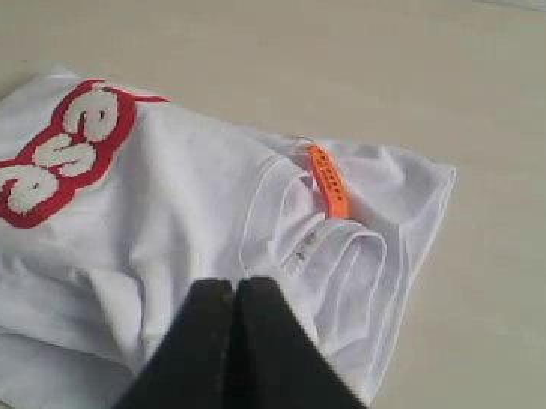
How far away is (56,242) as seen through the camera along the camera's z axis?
0.412 metres

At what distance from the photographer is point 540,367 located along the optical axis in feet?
1.286

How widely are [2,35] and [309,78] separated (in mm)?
285

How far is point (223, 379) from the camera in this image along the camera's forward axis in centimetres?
9.0

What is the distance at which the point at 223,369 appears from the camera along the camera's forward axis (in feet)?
0.299

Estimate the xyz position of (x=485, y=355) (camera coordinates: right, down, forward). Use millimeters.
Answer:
(107, 76, 397)

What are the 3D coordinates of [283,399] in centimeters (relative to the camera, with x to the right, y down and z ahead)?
(0.1, 2.1, 8.4)

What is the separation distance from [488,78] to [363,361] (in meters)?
0.267

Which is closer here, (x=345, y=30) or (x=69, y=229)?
(x=69, y=229)

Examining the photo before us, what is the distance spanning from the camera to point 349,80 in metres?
0.569

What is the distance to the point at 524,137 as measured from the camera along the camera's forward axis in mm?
512

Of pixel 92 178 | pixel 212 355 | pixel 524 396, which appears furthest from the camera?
pixel 92 178

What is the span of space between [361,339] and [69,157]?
8.18 inches

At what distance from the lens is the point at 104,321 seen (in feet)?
1.273

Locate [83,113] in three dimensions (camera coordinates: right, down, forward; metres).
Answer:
(-0.124, -0.059, 0.475)

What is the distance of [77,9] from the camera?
2.196ft

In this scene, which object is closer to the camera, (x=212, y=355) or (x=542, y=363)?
(x=212, y=355)

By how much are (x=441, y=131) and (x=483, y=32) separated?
0.134m

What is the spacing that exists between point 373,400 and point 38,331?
0.176 meters

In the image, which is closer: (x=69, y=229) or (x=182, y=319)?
(x=182, y=319)

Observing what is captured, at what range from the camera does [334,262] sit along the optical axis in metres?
0.428

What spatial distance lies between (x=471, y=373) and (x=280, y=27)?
0.347m

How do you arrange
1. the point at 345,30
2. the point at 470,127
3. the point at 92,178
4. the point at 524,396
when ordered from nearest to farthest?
the point at 524,396
the point at 92,178
the point at 470,127
the point at 345,30
